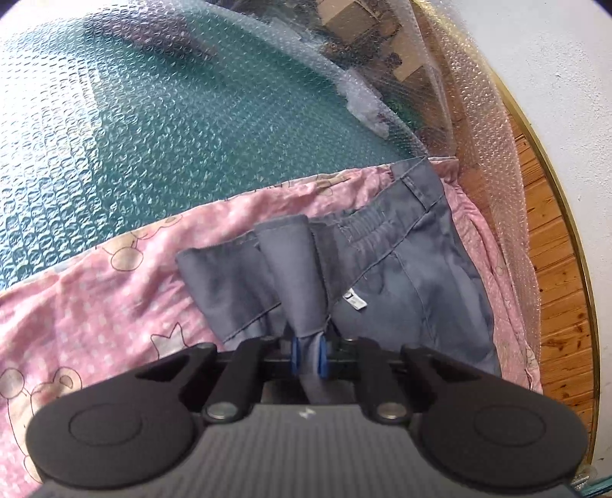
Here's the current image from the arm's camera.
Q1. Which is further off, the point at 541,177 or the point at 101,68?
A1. The point at 541,177.

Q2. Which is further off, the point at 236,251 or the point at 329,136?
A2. The point at 329,136.

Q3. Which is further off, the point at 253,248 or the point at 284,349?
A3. The point at 253,248.

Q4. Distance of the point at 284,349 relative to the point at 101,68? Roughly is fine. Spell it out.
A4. Twenty-six centimetres.

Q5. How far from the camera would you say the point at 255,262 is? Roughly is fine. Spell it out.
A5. Seventeen centimetres.

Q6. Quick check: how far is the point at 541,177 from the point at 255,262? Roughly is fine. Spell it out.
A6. Fifty-four centimetres.

